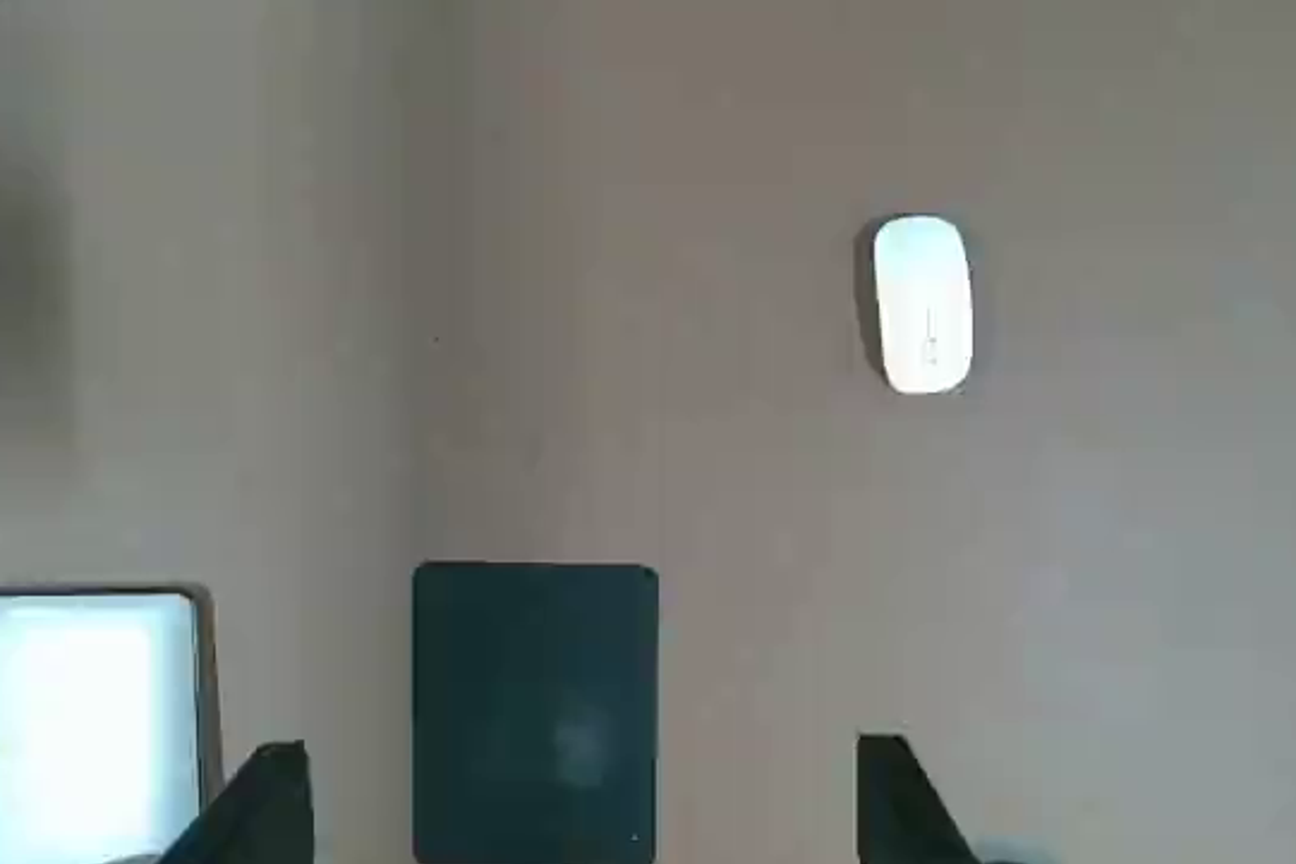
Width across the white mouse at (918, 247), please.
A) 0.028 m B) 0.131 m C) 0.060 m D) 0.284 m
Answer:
C) 0.060 m
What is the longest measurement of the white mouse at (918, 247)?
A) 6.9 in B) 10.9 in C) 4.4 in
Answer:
C) 4.4 in
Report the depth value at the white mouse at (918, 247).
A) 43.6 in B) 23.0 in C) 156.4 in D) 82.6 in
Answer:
B) 23.0 in
